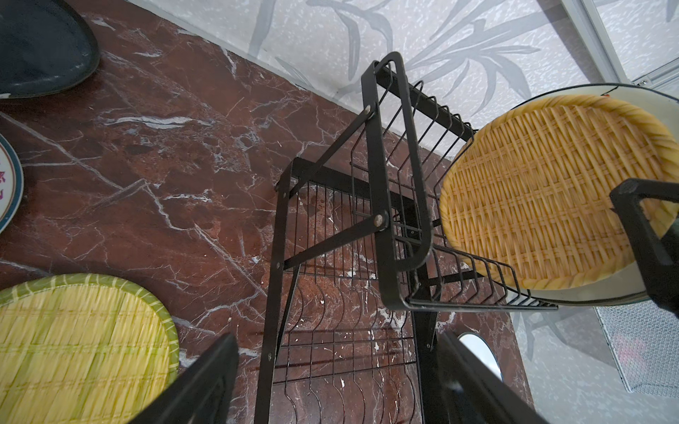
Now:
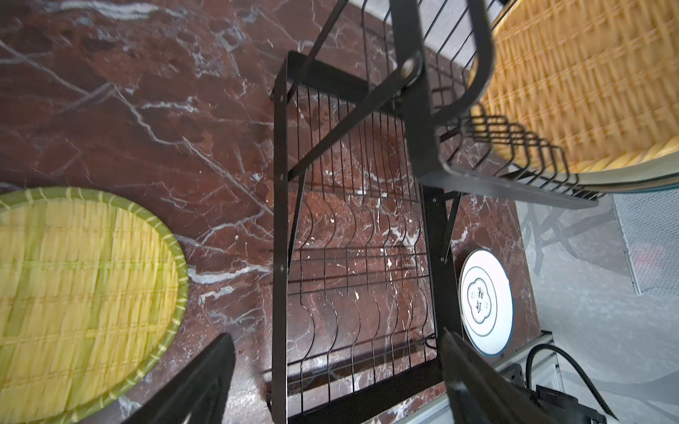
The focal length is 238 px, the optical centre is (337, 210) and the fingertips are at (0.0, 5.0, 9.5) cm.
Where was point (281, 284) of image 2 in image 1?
[267, 374]
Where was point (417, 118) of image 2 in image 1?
[385, 257]
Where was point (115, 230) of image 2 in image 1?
[119, 314]
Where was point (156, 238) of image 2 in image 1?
[155, 322]
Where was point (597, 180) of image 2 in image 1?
[544, 295]
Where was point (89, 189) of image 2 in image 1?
[106, 275]
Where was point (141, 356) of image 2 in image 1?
out of view
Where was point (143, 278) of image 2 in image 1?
[135, 363]
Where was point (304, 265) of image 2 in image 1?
[292, 350]
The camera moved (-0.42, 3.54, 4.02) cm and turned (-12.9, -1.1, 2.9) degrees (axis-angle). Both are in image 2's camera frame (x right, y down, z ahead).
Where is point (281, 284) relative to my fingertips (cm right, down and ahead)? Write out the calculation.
Match in image 1: (267, 374)
Lens distortion: small, but non-square pixels can throw off triangulation
Depth by eye ≈ 24.7 cm
Right of the camera ≈ -5.9 cm
Down from the camera ≈ 7.2 cm
From the fingertips = (right, down, depth) − fingertips = (-5.9, 7.2, 24.7) − (0.0, 5.0, 9.5) = (-5.9, 2.2, 15.2) cm
Is that point where the fingertips would close? no
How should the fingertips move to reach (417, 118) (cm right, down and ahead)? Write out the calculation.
Match in image 1: (385, 257)
Lens distortion: small, but non-square pixels can throw off triangulation
Depth by eye ≈ 11.9 cm
Right of the camera ≈ 4.0 cm
Down from the camera ≈ -4.3 cm
From the fingertips = (right, down, depth) − fingertips = (4.0, -4.3, 11.9) − (0.0, 5.0, 9.5) = (4.0, -9.3, 2.4) cm
Is that point where the fingertips would close? no
